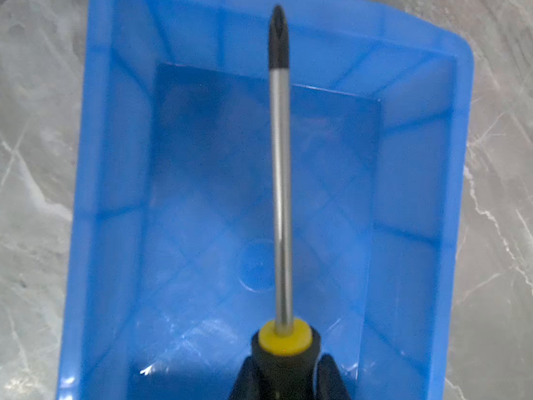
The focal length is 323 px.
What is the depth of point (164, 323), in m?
0.16
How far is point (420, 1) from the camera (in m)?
0.19
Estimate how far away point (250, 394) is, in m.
0.08
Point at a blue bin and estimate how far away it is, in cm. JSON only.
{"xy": [108, 197], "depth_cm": 11.1}
